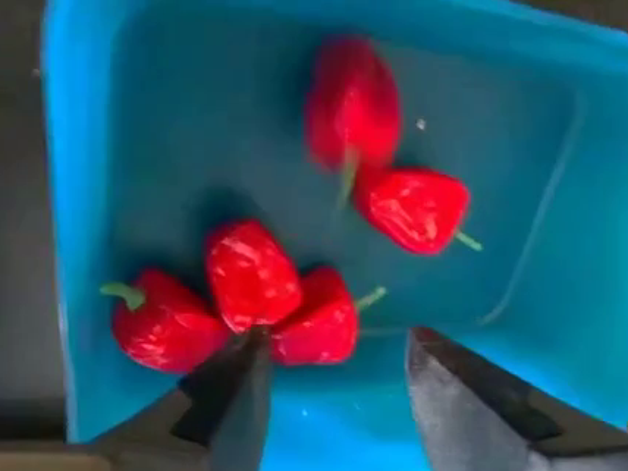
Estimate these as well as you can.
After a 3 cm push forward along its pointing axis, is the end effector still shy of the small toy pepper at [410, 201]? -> yes
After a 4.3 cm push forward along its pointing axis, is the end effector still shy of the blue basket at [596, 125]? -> yes
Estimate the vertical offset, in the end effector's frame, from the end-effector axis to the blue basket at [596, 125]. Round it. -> The TCP, moving up or down in the end effector's frame to center on the blue basket at [596, 125], needs to go 5 cm up.
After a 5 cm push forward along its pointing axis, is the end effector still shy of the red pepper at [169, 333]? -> no
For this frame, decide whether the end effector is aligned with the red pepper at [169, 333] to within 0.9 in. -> no
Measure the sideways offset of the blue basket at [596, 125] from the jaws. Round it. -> 10 cm right to line up with the blue basket at [596, 125].
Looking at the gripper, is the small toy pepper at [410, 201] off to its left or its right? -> Right, no doubt.
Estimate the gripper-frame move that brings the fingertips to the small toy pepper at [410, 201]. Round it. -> In the end effector's own frame, reaching the small toy pepper at [410, 201] takes a move of 3 cm right, 2 cm up and 6 cm forward.
